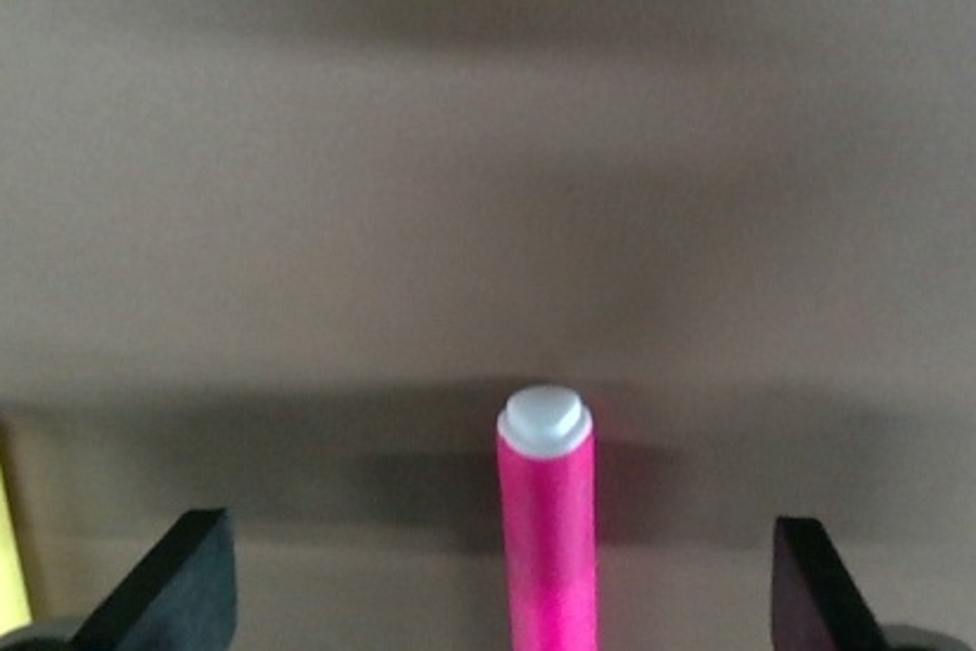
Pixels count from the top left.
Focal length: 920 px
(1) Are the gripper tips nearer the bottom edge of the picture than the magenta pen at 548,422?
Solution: Yes
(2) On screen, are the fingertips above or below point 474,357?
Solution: Below
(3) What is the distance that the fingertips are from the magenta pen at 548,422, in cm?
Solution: Around 3.0 centimetres
